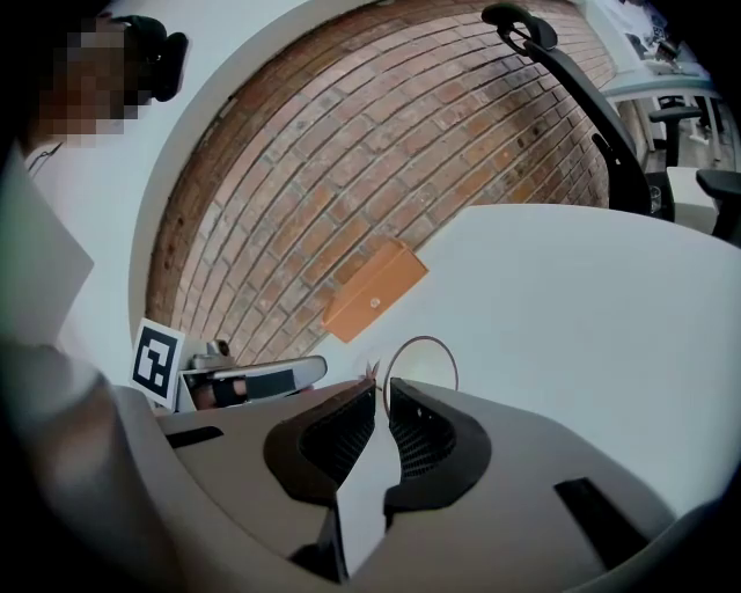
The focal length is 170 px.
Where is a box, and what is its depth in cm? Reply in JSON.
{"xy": [395, 269], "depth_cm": 32.8}
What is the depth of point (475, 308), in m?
0.20
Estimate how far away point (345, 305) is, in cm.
35.5
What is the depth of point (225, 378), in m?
0.11
